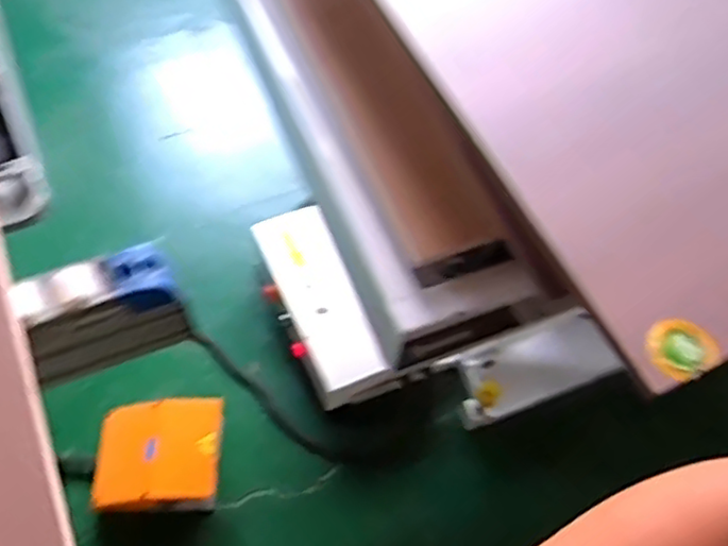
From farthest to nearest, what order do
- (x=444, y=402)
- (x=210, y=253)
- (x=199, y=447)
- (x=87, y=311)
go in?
(x=210, y=253) > (x=444, y=402) > (x=199, y=447) > (x=87, y=311)

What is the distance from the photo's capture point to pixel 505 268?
74.8 centimetres

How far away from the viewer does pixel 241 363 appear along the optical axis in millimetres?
1418

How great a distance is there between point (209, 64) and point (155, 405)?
3.235 feet

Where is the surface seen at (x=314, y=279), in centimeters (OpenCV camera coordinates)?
(-9.7, 1.3, 138.5)

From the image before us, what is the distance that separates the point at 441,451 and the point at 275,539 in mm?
345

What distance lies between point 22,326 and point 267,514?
898 mm

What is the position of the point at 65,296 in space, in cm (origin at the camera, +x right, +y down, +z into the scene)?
(-21.8, 1.7, 52.7)

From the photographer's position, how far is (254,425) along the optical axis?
1362 millimetres

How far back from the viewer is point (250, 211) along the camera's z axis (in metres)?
1.586

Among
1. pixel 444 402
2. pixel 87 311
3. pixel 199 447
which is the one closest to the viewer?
pixel 87 311

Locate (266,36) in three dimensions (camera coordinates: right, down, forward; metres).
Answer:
(-0.140, -0.340, 1.027)

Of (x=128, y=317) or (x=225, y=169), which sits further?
(x=225, y=169)

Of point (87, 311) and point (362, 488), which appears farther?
point (362, 488)

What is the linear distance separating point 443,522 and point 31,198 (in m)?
0.897

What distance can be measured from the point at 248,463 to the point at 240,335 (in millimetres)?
259

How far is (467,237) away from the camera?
2.537 ft

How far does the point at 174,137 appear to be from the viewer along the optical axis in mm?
1900

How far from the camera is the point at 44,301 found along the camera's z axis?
526mm

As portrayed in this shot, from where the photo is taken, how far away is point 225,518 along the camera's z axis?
1.288 metres

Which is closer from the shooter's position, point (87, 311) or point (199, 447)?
point (87, 311)

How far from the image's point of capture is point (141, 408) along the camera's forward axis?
1.291 meters

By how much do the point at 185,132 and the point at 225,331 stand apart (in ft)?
2.220
